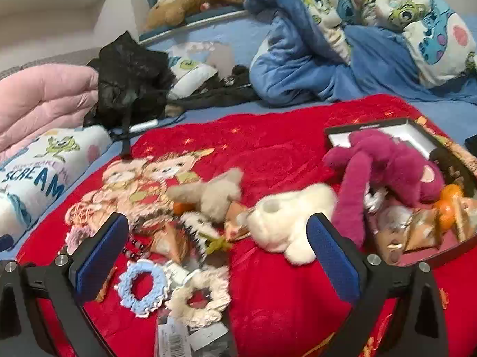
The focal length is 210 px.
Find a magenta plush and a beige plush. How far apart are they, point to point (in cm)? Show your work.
Magenta plush: pixel (387, 166), depth ≈ 18.3 cm
Beige plush: pixel (214, 191), depth ≈ 26.0 cm
Difference across the image ≈ 19.9 cm
Depth difference = 26.0 - 18.3 = 7.7 cm
Distance = √(difference across the image² + depth difference²) = √(19.9² + 7.7²) = 21.3 cm
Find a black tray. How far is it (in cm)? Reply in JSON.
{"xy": [379, 125], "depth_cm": 33.9}
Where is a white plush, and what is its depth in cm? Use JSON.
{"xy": [291, 217], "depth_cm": 20.2}
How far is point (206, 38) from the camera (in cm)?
117.8
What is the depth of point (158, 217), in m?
0.318
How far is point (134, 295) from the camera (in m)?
0.182
